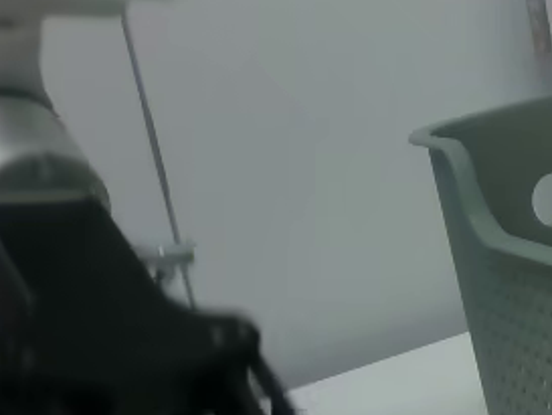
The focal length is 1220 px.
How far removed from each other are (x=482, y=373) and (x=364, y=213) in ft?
1.236

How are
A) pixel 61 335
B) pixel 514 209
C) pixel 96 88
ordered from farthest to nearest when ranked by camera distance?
pixel 96 88 → pixel 514 209 → pixel 61 335

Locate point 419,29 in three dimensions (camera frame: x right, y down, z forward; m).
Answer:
(0.106, -0.132, 0.905)

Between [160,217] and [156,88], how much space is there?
3.63 inches

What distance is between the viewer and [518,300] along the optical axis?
0.478 meters

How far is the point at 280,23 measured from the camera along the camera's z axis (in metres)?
0.876

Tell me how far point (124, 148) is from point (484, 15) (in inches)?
11.33

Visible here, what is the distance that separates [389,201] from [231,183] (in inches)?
4.86

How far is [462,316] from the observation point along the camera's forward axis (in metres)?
0.946

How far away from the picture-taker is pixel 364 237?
3.020ft

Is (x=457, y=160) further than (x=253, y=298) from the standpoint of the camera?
No

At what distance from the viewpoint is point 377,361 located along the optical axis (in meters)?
0.872

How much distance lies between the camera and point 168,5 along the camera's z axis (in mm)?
850

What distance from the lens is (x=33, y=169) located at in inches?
18.80

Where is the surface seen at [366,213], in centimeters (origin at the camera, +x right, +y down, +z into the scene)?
(6.8, 0.5, 91.7)

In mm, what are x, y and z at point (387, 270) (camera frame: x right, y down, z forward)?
(85, 48, 929)

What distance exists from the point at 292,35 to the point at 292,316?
8.20 inches

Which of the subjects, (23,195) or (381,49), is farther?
(381,49)

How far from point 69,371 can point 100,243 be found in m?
0.066

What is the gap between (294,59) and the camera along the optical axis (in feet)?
2.898

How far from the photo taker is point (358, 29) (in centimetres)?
89.3

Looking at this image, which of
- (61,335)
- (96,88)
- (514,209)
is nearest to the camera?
(61,335)

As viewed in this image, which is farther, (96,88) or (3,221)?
(96,88)
